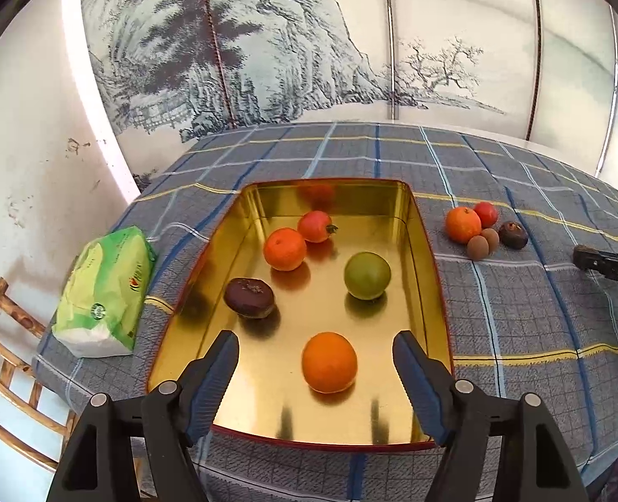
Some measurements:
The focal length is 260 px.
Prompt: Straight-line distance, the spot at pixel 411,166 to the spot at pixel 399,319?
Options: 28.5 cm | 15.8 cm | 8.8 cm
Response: 28.5 cm

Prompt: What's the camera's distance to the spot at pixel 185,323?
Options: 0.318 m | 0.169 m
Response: 0.169 m

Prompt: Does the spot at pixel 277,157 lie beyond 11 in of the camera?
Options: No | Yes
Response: Yes

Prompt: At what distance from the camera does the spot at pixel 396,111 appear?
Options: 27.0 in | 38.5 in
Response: 27.0 in

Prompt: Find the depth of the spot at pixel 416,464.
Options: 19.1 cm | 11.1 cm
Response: 11.1 cm

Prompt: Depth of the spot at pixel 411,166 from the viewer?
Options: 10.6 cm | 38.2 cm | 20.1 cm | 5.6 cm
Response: 38.2 cm

